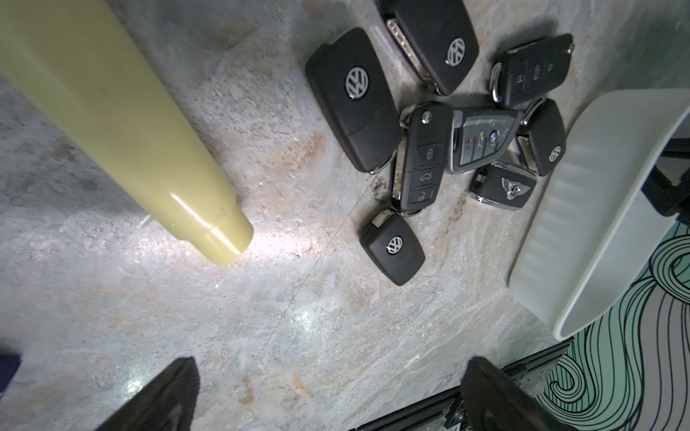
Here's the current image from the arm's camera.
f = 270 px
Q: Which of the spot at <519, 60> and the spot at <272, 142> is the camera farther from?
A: spot at <519, 60>
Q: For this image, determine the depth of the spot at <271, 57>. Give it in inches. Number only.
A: 4.6
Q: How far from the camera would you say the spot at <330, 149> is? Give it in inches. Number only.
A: 5.9
